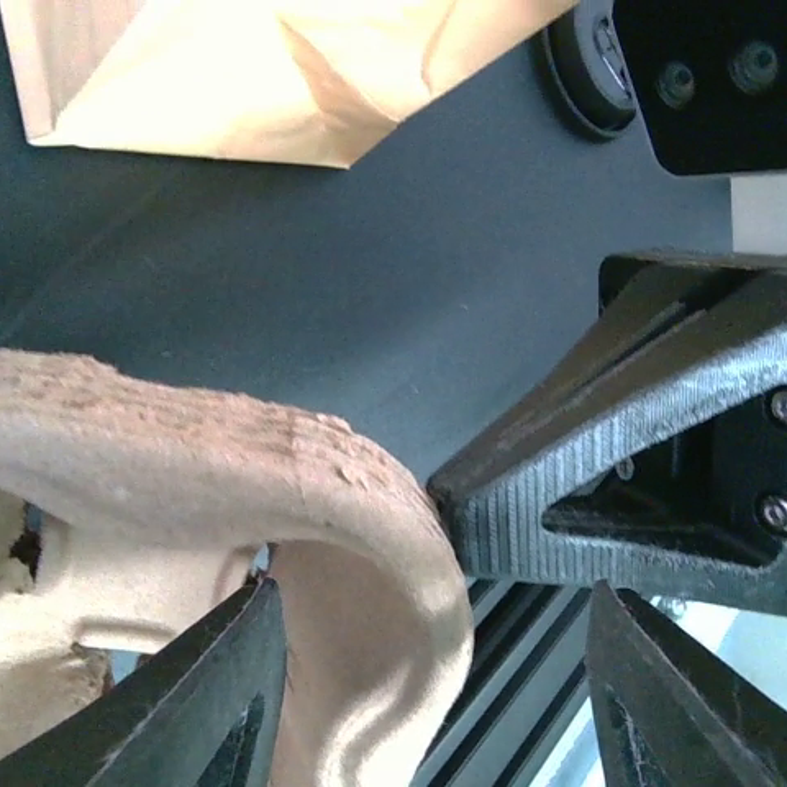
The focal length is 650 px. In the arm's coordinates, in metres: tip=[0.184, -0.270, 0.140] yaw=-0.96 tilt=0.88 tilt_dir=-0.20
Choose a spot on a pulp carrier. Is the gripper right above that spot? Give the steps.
Pulp carrier: pixel (153, 476)
Where the gripper would land: (429, 618)
Gap right in the image ≈ -0.041 m
Gap up in the image ≈ 0.021 m
Image right, in the arm's axes = (cos(yaw), sin(yaw)) = (cos(-0.96), sin(-0.96)) = (0.574, -0.819)
Image up, in the arm's axes = (-sin(yaw), cos(yaw)) = (0.819, 0.574)
Move = gap right · image right + gap up · image up = -0.041 · (0.574, -0.819) + 0.021 · (0.819, 0.574) = (-0.006, 0.046) m
New position = tip + move = (0.184, -0.270) + (-0.006, 0.046) = (0.178, -0.224) m
Length of the move = √((-0.006)² + 0.046²) = 0.046 m
Lined up (within 0.02 m)? 0.046 ≥ 0.02, so no
